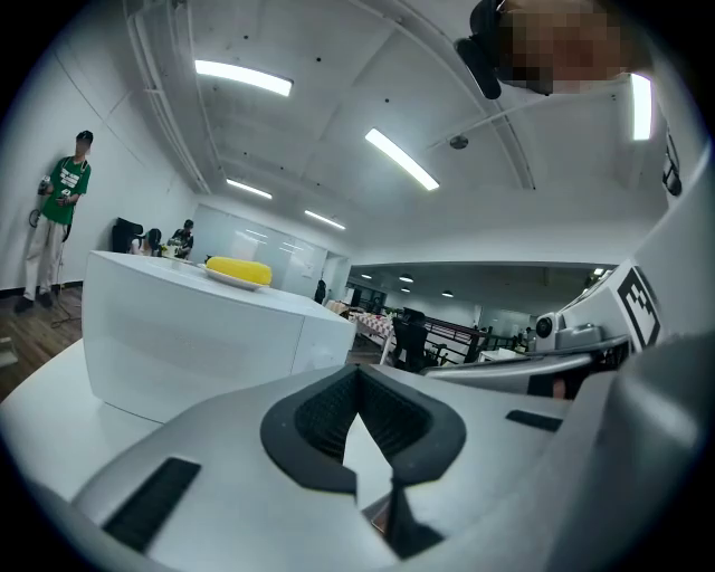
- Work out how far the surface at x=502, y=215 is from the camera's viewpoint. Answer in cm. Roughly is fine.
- 222 centimeters.
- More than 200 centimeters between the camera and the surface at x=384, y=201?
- Yes.
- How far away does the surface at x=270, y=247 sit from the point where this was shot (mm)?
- 4684 millimeters.
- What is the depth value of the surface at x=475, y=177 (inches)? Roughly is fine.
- 95 inches.
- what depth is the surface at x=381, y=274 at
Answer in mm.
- 5969 millimeters.
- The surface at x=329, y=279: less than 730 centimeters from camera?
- Yes.
